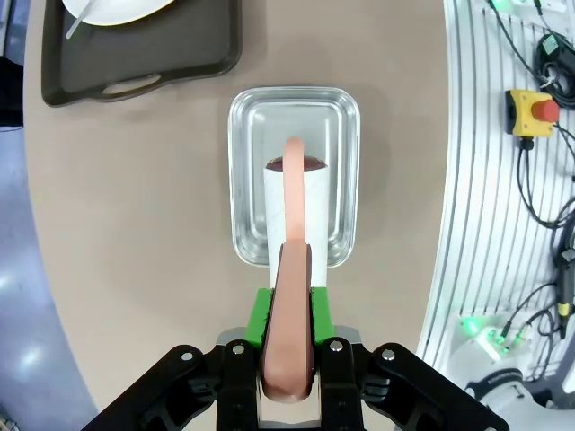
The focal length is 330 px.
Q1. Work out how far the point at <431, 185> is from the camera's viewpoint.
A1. Maybe 366 millimetres.

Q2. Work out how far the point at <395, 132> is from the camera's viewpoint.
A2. Maybe 352 millimetres.

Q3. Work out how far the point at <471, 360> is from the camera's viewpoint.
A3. Maybe 536 millimetres.

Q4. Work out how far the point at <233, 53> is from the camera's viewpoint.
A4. Maybe 322 millimetres.

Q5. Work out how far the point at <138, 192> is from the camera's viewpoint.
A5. Maybe 390 millimetres.

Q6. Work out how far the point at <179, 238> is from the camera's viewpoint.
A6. Maybe 404 millimetres.

